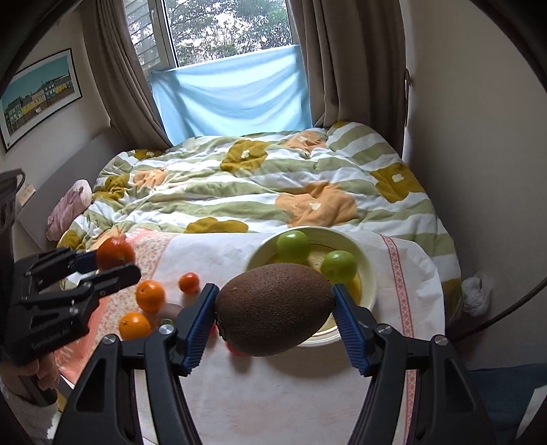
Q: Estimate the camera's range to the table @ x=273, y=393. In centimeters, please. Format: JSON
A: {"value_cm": 21.1}
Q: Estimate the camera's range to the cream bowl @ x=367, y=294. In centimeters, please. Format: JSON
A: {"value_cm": 26.7}
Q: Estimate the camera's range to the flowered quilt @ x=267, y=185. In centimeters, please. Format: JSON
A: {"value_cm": 81.4}
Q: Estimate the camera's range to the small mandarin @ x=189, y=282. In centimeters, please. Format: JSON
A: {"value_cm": 31.6}
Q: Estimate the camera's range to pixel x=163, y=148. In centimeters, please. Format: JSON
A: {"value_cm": 139.7}
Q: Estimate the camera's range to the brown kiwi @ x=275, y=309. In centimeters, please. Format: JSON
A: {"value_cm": 9.2}
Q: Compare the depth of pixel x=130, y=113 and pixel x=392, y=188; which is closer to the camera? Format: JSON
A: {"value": "pixel x=392, y=188"}
